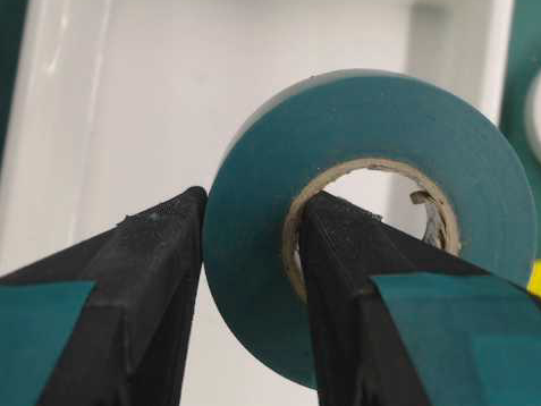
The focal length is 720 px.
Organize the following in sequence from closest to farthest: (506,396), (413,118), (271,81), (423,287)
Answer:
(506,396)
(423,287)
(413,118)
(271,81)

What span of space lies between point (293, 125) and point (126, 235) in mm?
38

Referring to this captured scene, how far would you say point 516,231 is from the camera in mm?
140

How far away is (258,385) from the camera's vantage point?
0.371 m

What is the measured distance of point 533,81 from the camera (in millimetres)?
360

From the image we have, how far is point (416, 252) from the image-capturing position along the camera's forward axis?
0.115m

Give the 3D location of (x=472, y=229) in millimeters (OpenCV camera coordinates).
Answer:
(39, 5, 140)

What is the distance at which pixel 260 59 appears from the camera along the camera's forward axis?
0.378 meters

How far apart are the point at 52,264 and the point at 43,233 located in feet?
0.896

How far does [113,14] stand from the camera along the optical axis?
15.15 inches

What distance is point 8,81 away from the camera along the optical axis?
1.270 feet

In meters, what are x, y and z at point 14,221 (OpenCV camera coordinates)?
(-0.125, 0.009, 0.348)

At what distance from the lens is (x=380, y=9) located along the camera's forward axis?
375mm

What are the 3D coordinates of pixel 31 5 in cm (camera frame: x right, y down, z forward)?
(-11.9, -9.9, 35.3)

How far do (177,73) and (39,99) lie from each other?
0.240 feet

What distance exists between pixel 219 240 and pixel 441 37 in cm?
26.3

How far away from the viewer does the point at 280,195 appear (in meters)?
0.140

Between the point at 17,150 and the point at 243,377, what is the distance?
0.160 m

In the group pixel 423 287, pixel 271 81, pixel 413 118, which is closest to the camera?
pixel 423 287

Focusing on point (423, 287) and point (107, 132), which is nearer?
point (423, 287)

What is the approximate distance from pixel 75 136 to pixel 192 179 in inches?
2.61
